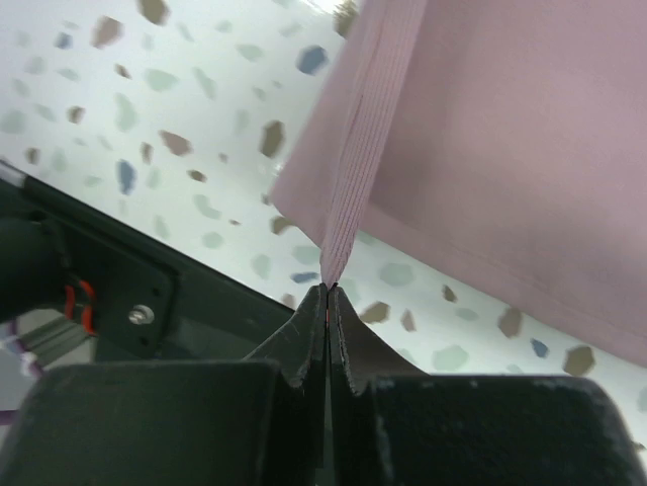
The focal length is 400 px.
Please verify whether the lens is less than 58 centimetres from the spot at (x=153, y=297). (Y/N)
Y
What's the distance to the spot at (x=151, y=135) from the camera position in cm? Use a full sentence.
From the viewpoint of this photo, the spot at (x=151, y=135) is 24 centimetres away.
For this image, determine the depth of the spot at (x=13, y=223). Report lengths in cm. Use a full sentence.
The distance between the camera and the spot at (x=13, y=223) comes out to 24 centimetres.
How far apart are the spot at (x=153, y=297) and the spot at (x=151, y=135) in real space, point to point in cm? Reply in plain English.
Straight-line distance, the spot at (x=153, y=297) to the spot at (x=151, y=135): 10 centimetres.
